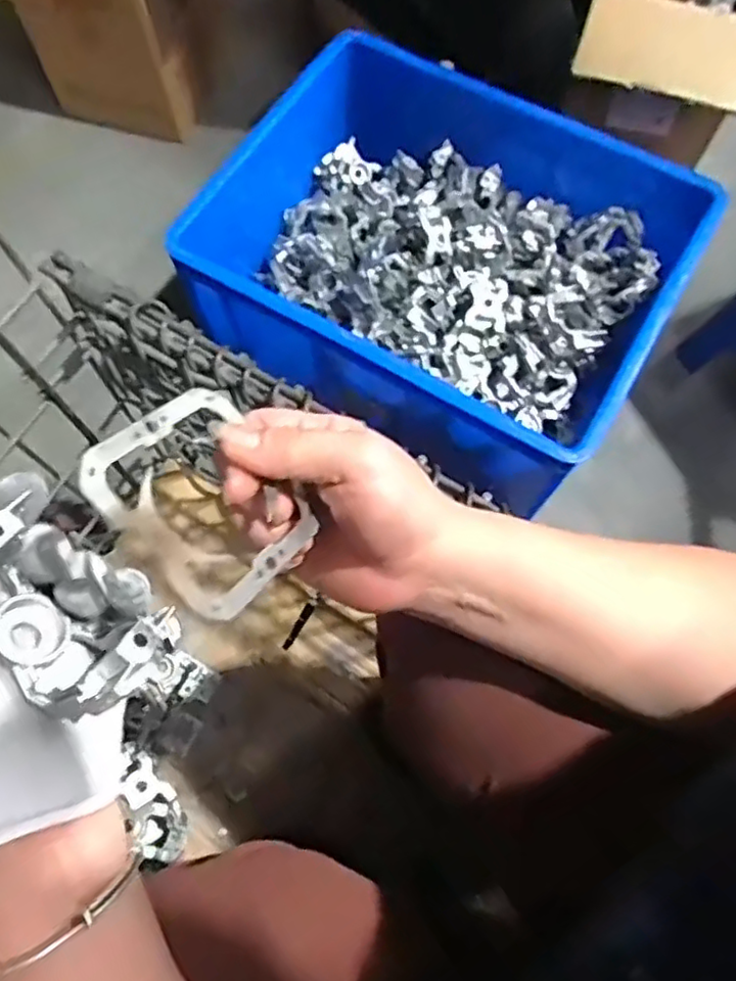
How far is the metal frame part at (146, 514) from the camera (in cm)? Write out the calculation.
Endpoints: (123, 428), (263, 591)
True span ≈ 8.0 cm
Span in pixels = √((263 - 123)² + (591 - 428)²) = 215 px
Focal length ≈ 670 px
Depth = focal length × true span / span in pixels = 670 × 8.0 / 215 = 24.9 cm
